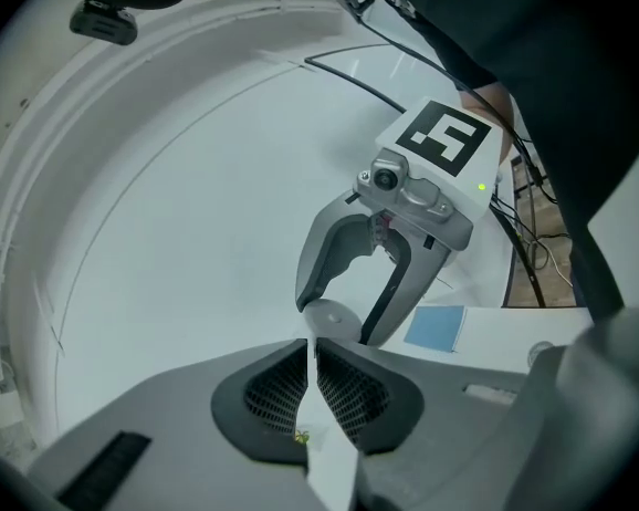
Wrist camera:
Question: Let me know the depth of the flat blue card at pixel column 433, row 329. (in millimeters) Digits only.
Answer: 474

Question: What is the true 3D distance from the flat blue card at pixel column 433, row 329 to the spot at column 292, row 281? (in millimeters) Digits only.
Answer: 512

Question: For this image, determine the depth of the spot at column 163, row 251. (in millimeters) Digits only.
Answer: 498

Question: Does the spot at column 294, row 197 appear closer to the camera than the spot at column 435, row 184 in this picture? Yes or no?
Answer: No.

